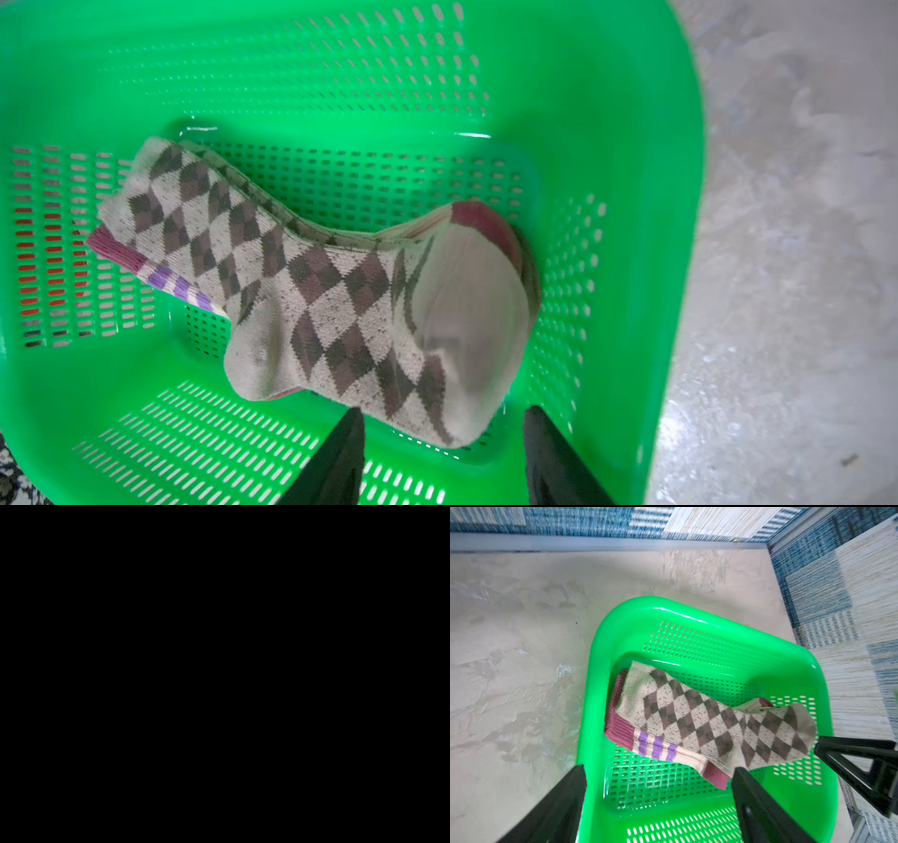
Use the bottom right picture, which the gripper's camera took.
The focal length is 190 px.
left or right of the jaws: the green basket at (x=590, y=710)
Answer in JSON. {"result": "left"}
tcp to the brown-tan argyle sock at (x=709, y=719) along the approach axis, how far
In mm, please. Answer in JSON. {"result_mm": 134}
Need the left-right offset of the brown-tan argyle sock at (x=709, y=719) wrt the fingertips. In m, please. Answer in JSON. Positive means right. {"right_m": 0.059}
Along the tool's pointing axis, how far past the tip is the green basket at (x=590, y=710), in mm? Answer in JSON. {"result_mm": 53}
